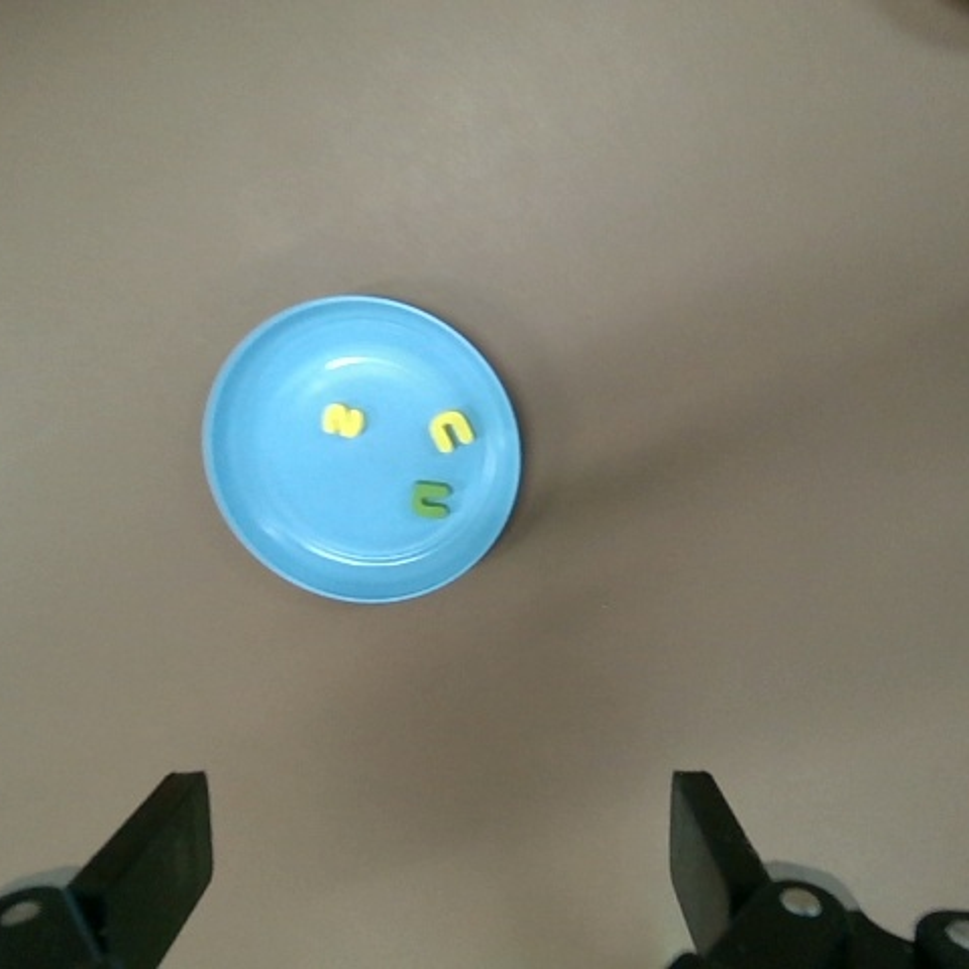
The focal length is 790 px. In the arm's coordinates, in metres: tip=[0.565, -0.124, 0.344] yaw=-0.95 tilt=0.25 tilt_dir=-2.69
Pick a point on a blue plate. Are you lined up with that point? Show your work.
Blue plate: at (362, 449)
Going straight down, the gripper lands at: (497, 416)
Offset right in the image ≈ -0.088 m
Offset up in the image ≈ -0.023 m
Image right, in the arm's axes = (cos(yaw), sin(yaw)) = (cos(-0.95), sin(-0.95)) = (0.582, -0.813)
Image up, in the arm's axes = (-sin(yaw), cos(yaw)) = (0.813, 0.582)
Move = offset right * image right + offset up * image up = -0.088 * (0.582, -0.813) + (-0.023) * (0.813, 0.582) = (-0.070, 0.058) m
Target = tip + move = (0.565, -0.124) + (-0.070, 0.058) = (0.495, -0.066) m
Distance to move = sqrt((-0.070)^2 + 0.058^2) = 0.091 m
Lined up (within 0.02 m)? 0.091 >= 0.02, so no
